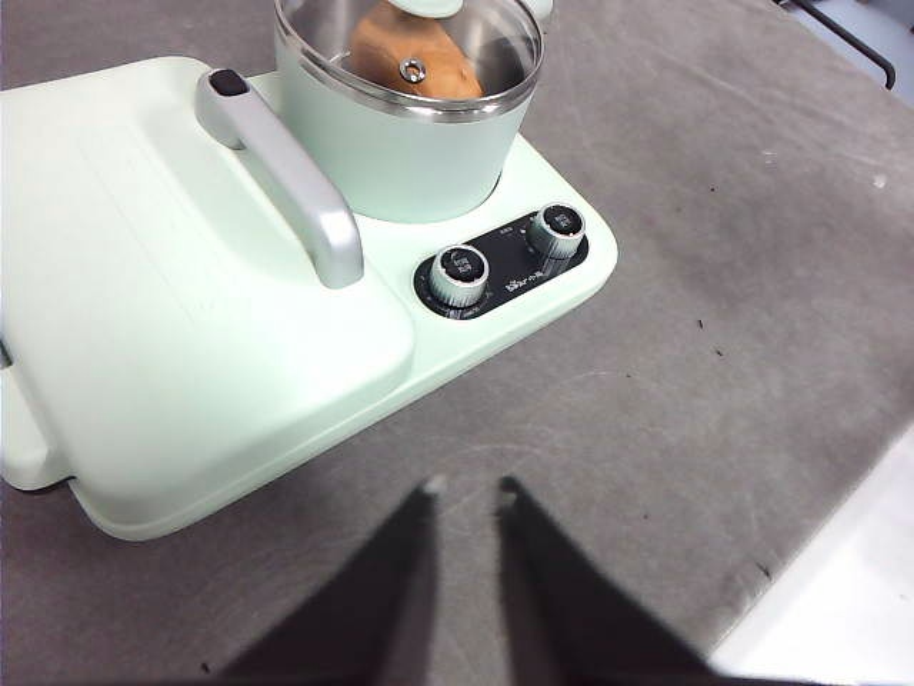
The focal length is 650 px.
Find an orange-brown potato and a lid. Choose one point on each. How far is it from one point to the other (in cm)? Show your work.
Orange-brown potato: at (392, 36), depth ≈ 36.9 cm
Lid: at (446, 60), depth ≈ 37.2 cm
Difference across the image ≈ 3.3 cm
Depth difference = 37.2 − 36.9 = 0.3 cm
Straight-line distance = √(difference across the image² + depth difference²) = √(3.3² + 0.3²) = 3.3 cm
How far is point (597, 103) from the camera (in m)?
0.631
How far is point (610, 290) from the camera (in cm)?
50.0
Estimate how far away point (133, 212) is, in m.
0.329
